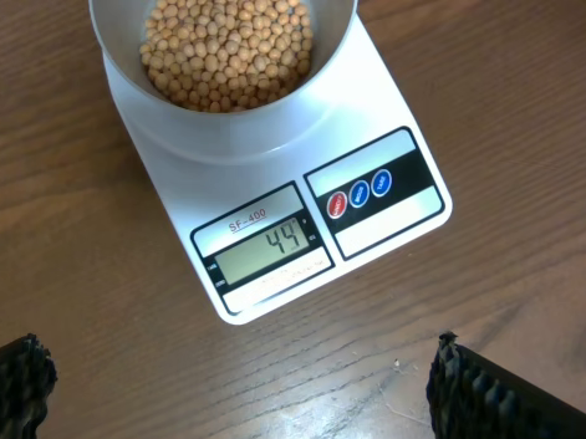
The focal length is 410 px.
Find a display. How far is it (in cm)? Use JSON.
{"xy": [280, 241], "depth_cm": 23.2}
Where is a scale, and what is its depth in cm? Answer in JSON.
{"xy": [288, 215], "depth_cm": 23.2}
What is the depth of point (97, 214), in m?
0.254
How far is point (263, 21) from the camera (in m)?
0.208
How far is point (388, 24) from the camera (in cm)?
25.9
